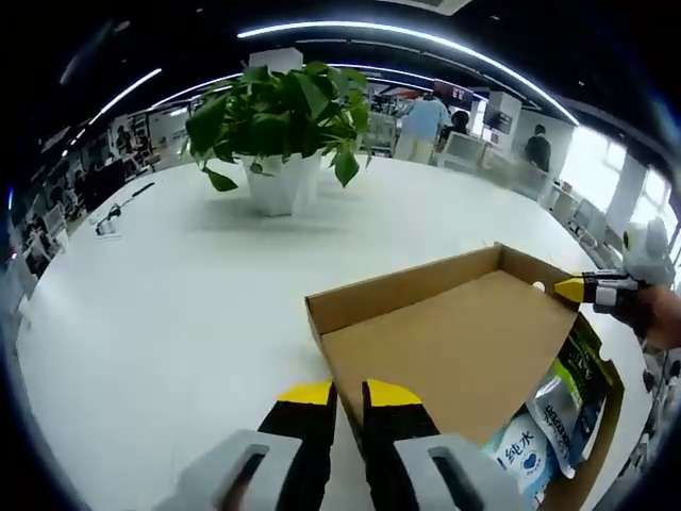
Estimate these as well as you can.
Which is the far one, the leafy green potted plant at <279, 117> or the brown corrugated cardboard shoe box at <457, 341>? It's the leafy green potted plant.
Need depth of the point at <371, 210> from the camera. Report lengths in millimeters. Somewhere near 452 mm.
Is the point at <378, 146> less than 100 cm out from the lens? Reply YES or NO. NO.
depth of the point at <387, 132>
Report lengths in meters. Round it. 2.32 m or so.
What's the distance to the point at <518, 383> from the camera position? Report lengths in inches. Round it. Maybe 5 in.
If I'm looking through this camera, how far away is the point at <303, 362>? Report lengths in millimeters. 212 mm from the camera.
